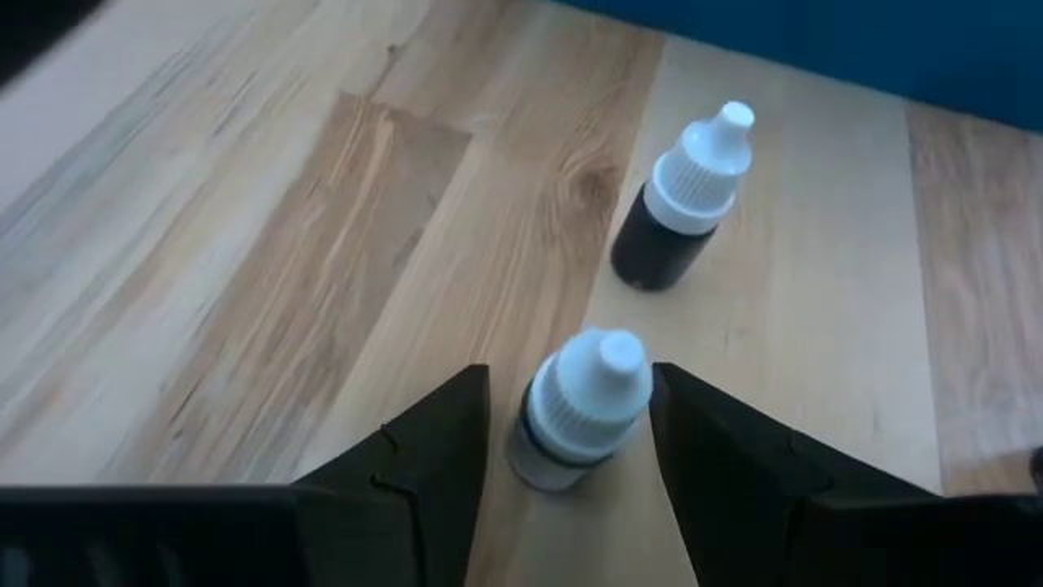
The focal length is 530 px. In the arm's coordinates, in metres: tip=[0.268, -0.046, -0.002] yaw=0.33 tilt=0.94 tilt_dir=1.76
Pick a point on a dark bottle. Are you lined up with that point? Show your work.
Dark bottle: at (686, 198)
Where the gripper would land, going straight down: (565, 404)
Gap right in the picture: about 0.018 m
Gap up in the picture: about 0.032 m
Picture right, in the arm's axes = (cos(yaw), sin(yaw)) = (cos(0.33), sin(0.33)) = (0.946, 0.324)
Picture up, in the arm's axes = (-sin(yaw), cos(yaw)) = (-0.324, 0.946)
Move = gap right * picture right + gap up * picture up = 0.018 * (0.946, 0.324) + 0.032 * (-0.324, 0.946) = (0.007, 0.036) m
Goal = tip + move = (0.268, -0.046) + (0.007, 0.036) = (0.275, -0.010) m
Distance to move = sqrt(0.007^2 + 0.036^2) = 0.037 m
Lined up (within 0.02 m)? 0.037 >= 0.02, so no
